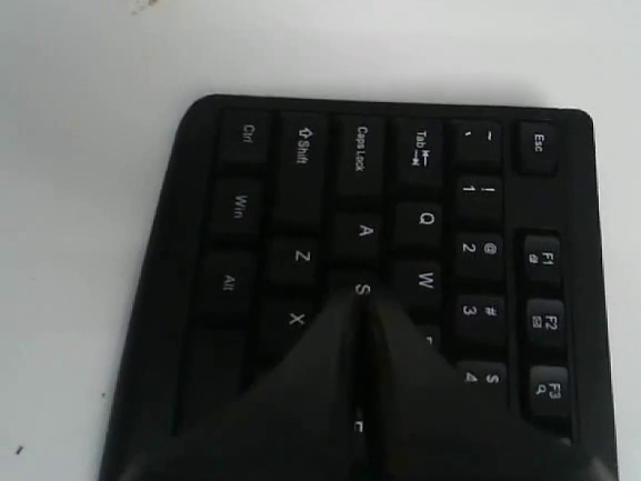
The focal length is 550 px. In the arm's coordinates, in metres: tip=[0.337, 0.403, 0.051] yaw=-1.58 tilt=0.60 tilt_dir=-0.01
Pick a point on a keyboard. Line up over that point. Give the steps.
Keyboard: pixel (460, 208)
Where the gripper would land: (355, 350)
Offset right in the image ≈ 0.032 m
Offset up in the image ≈ 0.043 m
Image right, in the arm's axes = (cos(yaw), sin(yaw)) = (cos(-1.58), sin(-1.58)) = (-0.009, -1.000)
Image up, in the arm's axes = (-sin(yaw), cos(yaw)) = (1.000, -0.009)
Move = offset right × image right + offset up × image up = 0.032 × (-0.009, -1.000) + 0.043 × (1.000, -0.009) = (0.043, -0.032) m
New position = tip + move = (0.337, 0.403) + (0.043, -0.032) = (0.380, 0.371) m
Length of the move = √(0.043² + (-0.032)²) = 0.054 m
Lined up before the move (within 0.02 m)? 0.054 ≥ 0.02, so no
